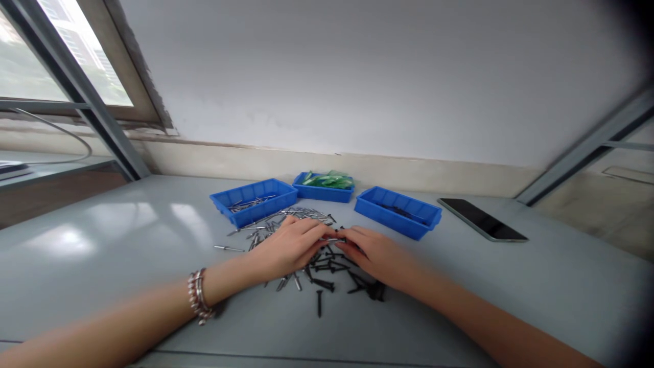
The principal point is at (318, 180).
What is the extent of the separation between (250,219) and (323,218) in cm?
14.1

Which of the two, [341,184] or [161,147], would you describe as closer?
[341,184]

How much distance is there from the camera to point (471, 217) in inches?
20.97

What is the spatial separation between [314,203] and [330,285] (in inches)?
8.04

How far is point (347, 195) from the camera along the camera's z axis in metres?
0.368

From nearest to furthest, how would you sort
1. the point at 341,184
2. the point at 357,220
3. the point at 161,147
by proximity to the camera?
the point at 357,220
the point at 341,184
the point at 161,147

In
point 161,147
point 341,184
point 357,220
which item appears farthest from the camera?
point 161,147

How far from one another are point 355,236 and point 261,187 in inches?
10.15

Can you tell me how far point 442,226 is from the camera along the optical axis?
1.139ft

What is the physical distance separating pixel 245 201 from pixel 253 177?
148mm

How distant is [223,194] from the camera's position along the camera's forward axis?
1.022 ft

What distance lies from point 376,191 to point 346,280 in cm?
25.1

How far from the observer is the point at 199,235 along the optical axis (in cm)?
57.6

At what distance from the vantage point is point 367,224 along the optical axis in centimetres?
32.4

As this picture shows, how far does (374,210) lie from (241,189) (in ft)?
0.933

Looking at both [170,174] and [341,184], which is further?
[170,174]

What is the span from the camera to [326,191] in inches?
14.57

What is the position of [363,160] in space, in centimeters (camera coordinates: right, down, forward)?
(12.5, -7.3, 43.3)

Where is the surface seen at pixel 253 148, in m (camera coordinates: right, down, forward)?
(-0.176, -0.115, 0.428)

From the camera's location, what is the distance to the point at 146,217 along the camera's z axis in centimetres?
53.8

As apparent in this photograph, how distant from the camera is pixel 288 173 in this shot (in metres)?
0.460

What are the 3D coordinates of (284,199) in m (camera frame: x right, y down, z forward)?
(-0.071, 0.054, 0.330)

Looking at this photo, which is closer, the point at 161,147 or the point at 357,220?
the point at 357,220
